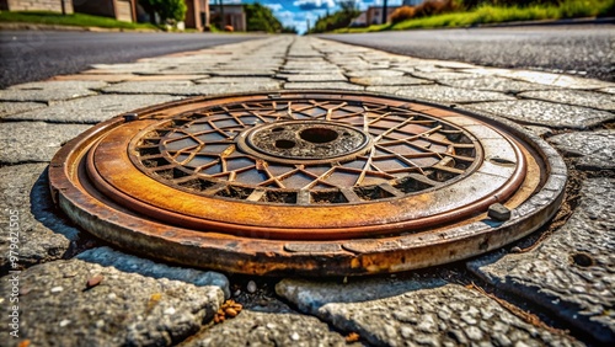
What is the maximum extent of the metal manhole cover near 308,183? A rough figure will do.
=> 82 centimetres.
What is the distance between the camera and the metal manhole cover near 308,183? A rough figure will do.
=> 78 centimetres.
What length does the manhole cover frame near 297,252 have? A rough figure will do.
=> 63 centimetres.
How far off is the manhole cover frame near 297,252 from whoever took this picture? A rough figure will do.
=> 58 centimetres.
